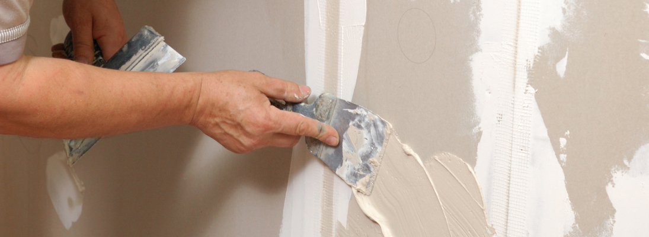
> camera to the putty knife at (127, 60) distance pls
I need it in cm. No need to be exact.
65
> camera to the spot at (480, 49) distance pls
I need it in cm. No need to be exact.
47
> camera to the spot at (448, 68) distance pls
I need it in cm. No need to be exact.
49
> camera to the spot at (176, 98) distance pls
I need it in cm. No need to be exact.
53
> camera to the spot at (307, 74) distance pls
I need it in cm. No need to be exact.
62
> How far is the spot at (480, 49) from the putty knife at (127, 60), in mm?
447
